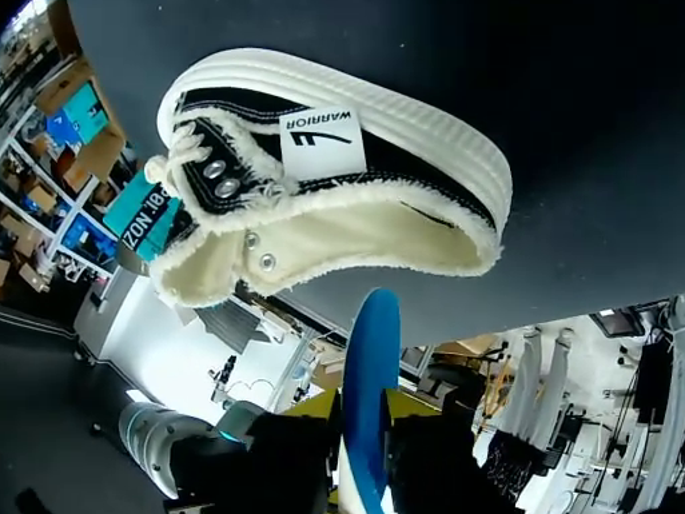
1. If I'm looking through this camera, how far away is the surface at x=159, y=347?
Approximately 112.0 in.
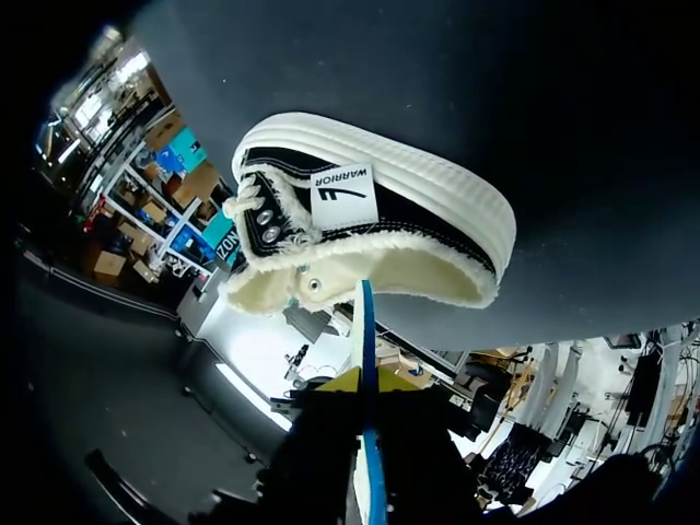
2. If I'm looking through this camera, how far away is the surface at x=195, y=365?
Approximately 107.7 in.
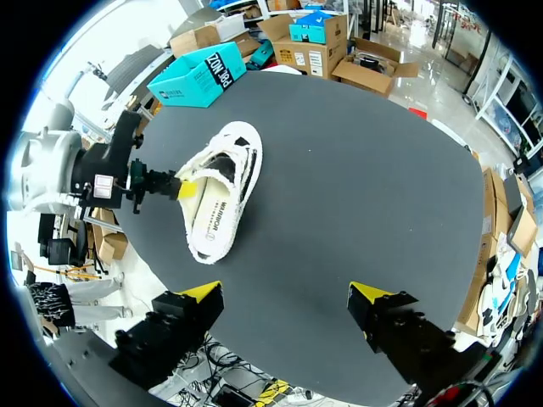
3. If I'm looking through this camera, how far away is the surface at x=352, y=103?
Approximately 14.2 in.
